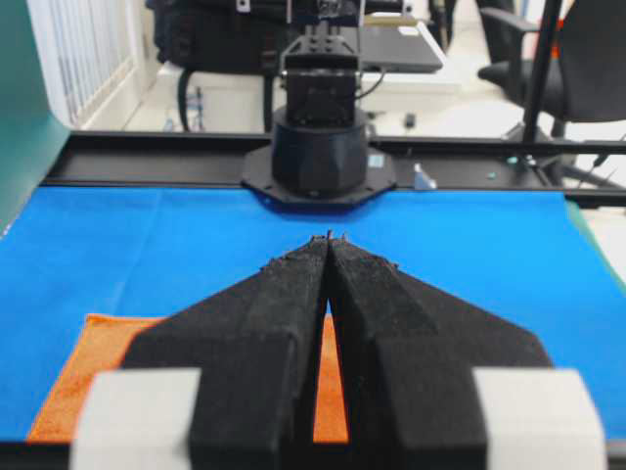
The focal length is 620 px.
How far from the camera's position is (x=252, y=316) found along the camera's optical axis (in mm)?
90

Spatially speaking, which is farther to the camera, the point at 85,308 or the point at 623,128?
the point at 623,128

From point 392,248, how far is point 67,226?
15.18 inches

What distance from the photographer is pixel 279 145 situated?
77.6 cm

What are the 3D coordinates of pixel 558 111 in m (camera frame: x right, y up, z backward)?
(0.814, 0.381, -1.973)

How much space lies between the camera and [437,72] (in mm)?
1379

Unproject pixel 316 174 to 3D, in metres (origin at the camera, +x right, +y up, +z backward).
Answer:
(0.018, 0.069, -0.763)

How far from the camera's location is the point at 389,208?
0.782 metres

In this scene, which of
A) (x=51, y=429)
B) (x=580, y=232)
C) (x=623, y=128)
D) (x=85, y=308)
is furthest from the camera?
(x=623, y=128)

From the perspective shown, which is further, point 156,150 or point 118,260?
point 156,150

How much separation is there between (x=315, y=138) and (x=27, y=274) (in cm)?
35.3

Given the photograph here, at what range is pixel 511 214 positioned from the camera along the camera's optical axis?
76.7 centimetres

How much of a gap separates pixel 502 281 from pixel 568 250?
0.109m

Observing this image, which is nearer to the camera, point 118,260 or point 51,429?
point 51,429

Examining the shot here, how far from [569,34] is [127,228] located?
155.6 centimetres

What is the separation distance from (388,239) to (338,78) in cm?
19.3

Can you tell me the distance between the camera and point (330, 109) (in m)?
0.738

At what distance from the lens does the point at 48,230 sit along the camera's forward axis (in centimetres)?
73.5

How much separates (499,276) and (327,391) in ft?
0.843

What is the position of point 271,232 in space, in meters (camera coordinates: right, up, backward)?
(-0.036, -0.002, -0.733)

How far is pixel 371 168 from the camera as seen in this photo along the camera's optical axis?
845mm

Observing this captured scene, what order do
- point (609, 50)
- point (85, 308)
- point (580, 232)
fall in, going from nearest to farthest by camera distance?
1. point (85, 308)
2. point (580, 232)
3. point (609, 50)

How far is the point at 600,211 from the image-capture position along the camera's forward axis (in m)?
0.794
